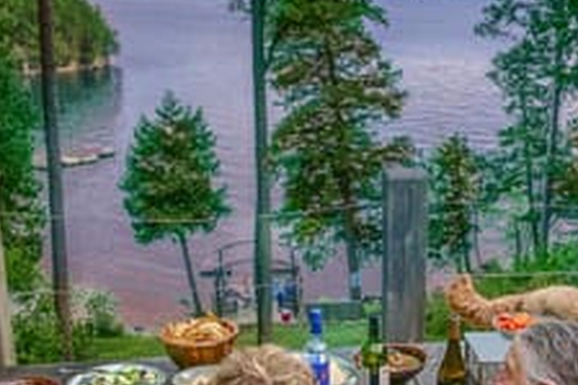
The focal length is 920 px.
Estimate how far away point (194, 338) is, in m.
2.71
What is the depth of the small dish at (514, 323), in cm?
312.1
